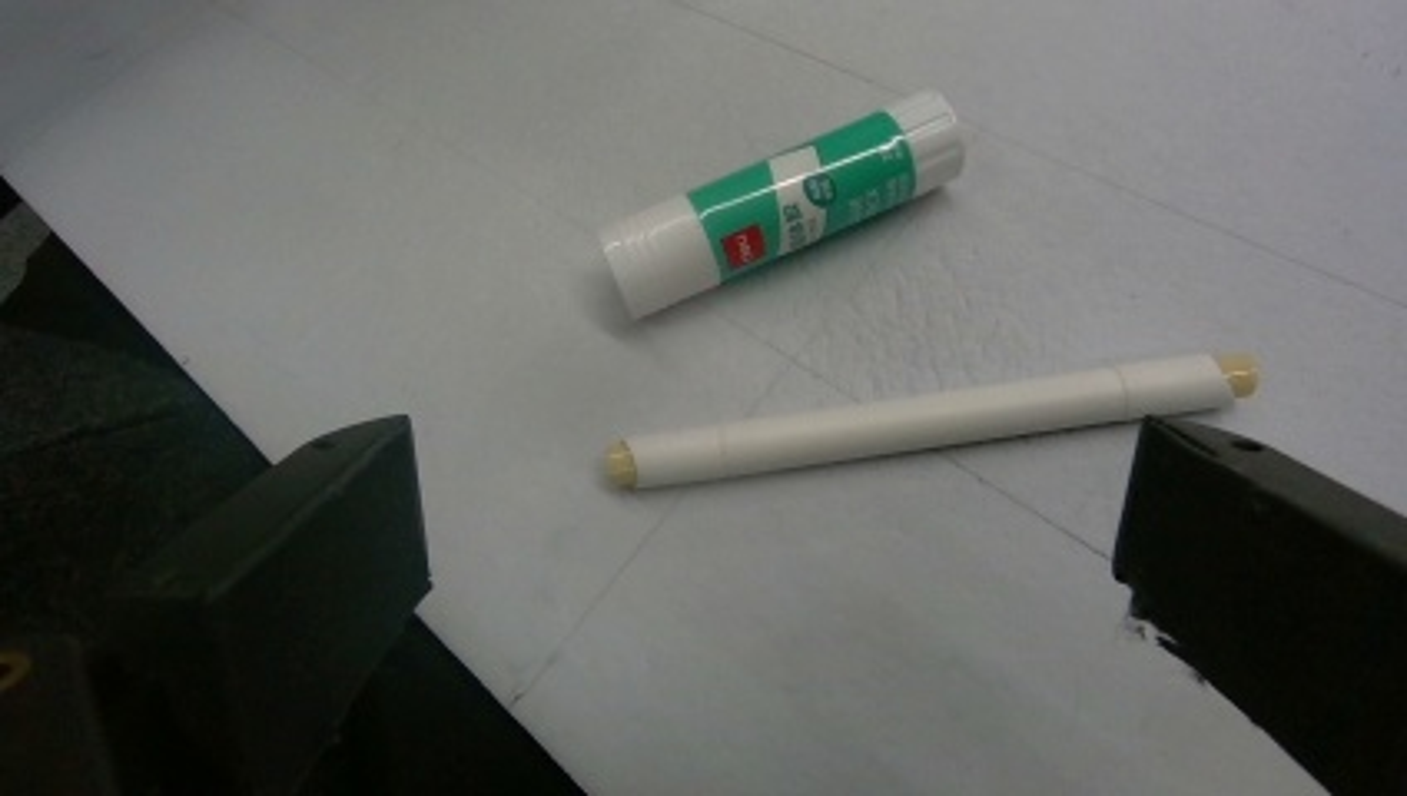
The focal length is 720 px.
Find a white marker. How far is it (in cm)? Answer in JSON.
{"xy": [927, 429], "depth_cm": 16.8}
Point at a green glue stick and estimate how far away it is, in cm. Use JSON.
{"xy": [781, 200], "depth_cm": 18.3}
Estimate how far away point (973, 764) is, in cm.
14.6
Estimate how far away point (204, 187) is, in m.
0.257
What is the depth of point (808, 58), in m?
0.234
